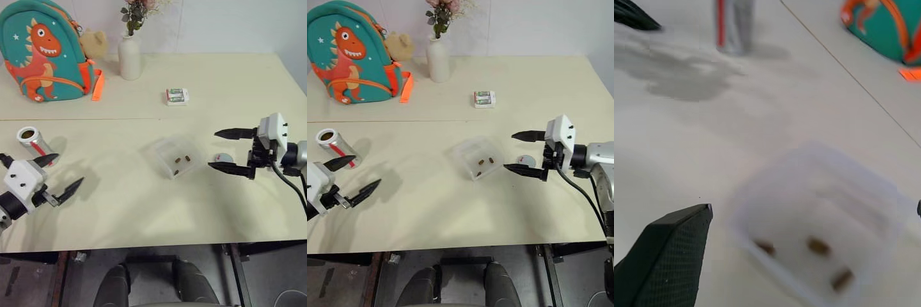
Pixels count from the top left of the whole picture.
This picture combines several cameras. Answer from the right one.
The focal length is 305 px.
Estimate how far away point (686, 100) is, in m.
0.344
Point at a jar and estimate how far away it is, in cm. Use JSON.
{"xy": [734, 23], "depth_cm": 40.1}
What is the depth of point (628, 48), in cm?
39.9
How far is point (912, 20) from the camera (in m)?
0.465
